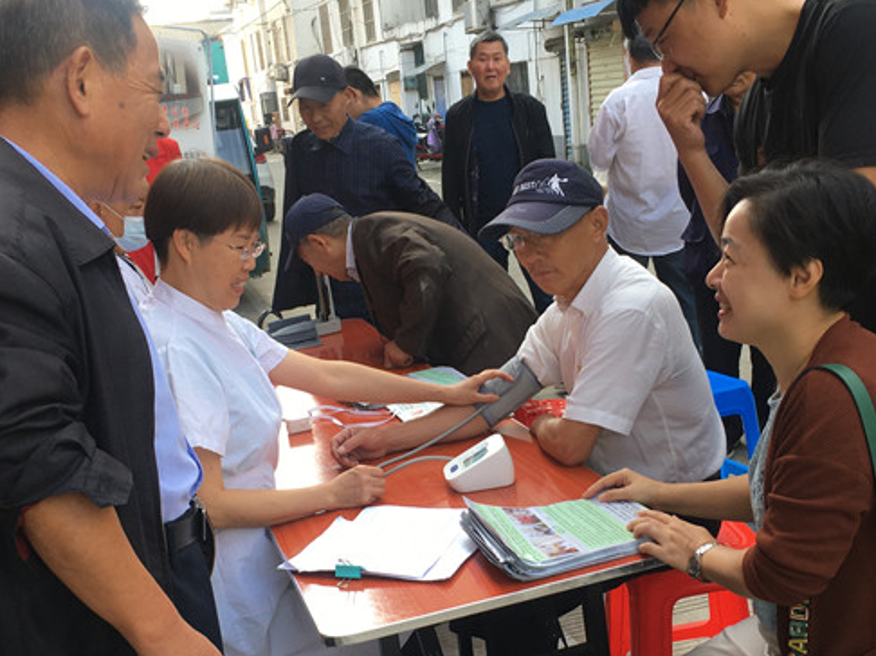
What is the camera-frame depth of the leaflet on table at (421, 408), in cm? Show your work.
Edges: (449, 367), (400, 421)
Real span across the view ~ 23.1 cm
Apparent span = sqrt((449 - 400)**2 + (421 - 367)**2) = 73 px
Focal length ~ 960 px
Depth = focal length * real span / apparent span = 960 * 23.1 / 73 = 303.8 cm
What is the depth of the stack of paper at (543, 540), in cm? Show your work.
Edges: (461, 514), (646, 509)
Real span across the view ~ 35.1 cm
Apparent span = sqrt((646 - 461)**2 + (514 - 509)**2) = 185 px
Depth = focal length * real span / apparent span = 960 * 35.1 / 185 = 182.1 cm
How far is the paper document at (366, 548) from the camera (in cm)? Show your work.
Edges: (311, 542), (475, 550)
Real span across the view ~ 32.6 cm
Apparent span = sqrt((475 - 311)**2 + (550 - 542)**2) = 164 px
Depth = focal length * real span / apparent span = 960 * 32.6 / 164 = 190.8 cm
